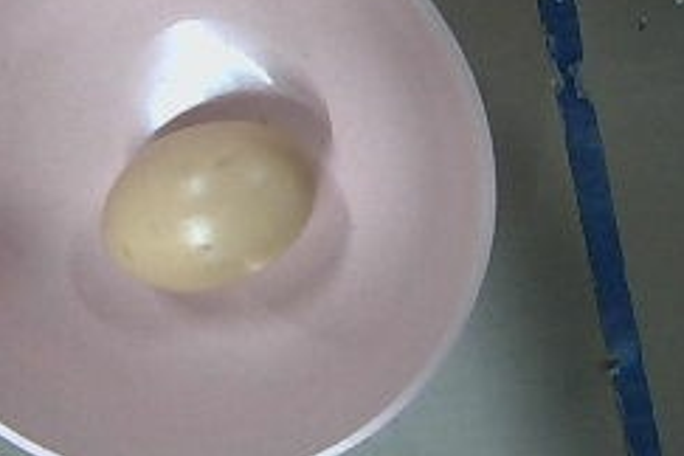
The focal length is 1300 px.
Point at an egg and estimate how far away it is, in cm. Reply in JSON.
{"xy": [212, 201], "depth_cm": 33.0}
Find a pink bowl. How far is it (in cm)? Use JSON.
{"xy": [125, 4], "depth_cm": 30.7}
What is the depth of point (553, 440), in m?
0.358
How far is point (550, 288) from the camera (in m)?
0.348
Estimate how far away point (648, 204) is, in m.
0.343
